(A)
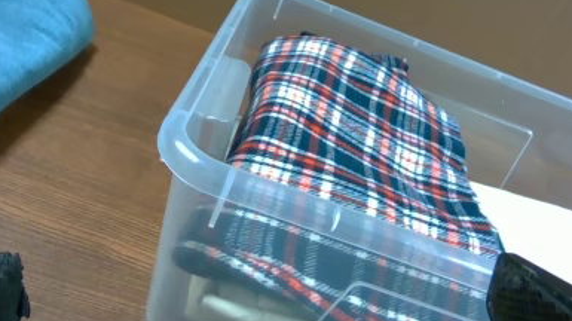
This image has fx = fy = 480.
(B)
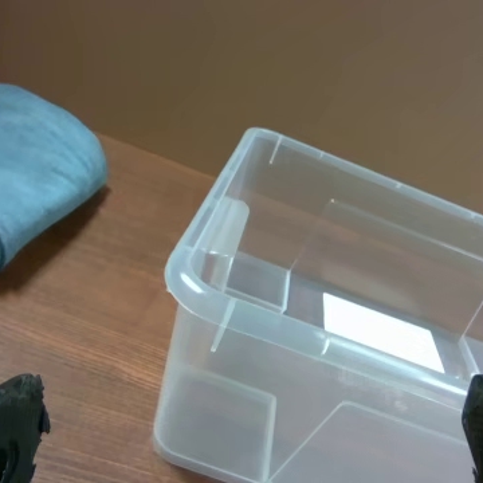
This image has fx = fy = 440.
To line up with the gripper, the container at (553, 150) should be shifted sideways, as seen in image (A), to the left.
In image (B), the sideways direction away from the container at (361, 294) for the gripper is left.
